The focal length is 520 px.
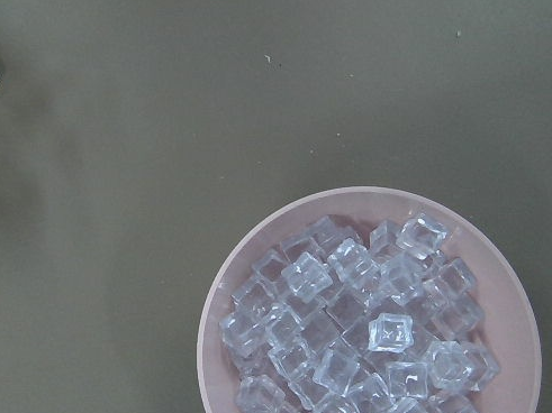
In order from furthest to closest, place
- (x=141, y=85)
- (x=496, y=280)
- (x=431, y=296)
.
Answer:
(x=141, y=85) → (x=431, y=296) → (x=496, y=280)

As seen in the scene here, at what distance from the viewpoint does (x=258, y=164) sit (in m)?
0.42

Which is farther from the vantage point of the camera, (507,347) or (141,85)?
(141,85)

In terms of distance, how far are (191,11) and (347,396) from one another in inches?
12.71

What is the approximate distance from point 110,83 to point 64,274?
16.0 centimetres

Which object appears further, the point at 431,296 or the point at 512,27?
the point at 512,27

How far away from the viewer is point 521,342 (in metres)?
0.32

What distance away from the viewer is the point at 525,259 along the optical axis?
0.41 metres

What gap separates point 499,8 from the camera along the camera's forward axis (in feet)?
1.43

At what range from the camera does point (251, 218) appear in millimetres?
411

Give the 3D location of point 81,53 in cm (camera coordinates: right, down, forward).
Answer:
(-16.1, -12.7, 43.0)

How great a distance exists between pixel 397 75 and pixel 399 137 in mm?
51

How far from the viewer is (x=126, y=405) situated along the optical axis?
38.9cm

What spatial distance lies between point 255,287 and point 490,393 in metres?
0.16

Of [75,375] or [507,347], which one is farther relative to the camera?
[75,375]

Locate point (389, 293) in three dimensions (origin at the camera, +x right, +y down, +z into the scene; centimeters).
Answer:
(7.4, 5.7, 34.3)

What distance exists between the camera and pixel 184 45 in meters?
0.43

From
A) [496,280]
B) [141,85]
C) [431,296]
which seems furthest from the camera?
[141,85]

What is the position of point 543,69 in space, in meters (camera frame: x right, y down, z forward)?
(0.211, -0.109, 0.429)

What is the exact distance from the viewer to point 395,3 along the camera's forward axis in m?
0.44

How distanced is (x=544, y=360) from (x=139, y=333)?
1.002 ft

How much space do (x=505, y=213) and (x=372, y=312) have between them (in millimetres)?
147

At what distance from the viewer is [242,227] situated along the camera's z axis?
0.41m
